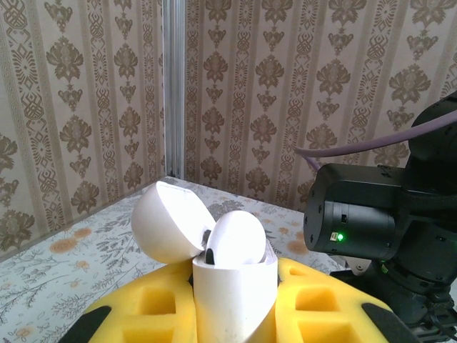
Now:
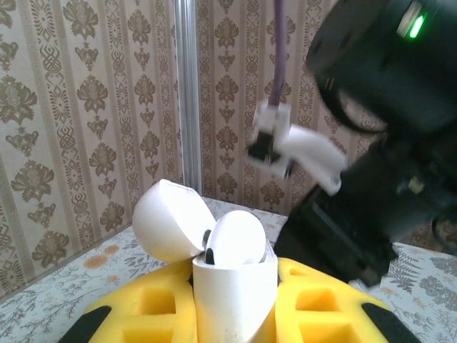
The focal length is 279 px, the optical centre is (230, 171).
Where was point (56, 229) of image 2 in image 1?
[19, 208]
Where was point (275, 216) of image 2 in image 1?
[260, 203]
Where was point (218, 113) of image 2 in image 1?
[205, 93]
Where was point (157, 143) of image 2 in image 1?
[138, 121]
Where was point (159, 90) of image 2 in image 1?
[142, 63]
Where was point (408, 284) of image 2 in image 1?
hidden
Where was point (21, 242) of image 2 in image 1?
out of view
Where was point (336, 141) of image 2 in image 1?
[327, 128]
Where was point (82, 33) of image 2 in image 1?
out of view
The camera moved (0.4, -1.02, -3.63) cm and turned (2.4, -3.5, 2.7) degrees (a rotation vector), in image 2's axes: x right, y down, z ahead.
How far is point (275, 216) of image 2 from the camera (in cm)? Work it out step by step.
Same point in image 1: (260, 203)
Lens distortion: small
Corrected for the turn = (260, 203) rotated by (-2.4, 3.5, -2.7) degrees = (279, 213)
Disparity in x = 279 − 275 = 4 px, too small to triangulate
Estimated depth ≈ 68.8 cm
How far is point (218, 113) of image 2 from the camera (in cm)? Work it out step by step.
Same point in image 1: (205, 93)
Lens distortion: small
Corrected for the turn = (205, 93) rotated by (-2.4, 3.5, -2.7) degrees = (219, 107)
Disparity in y = 107 − 113 = -6 px, too small to triangulate
Estimated depth ≈ 77.4 cm
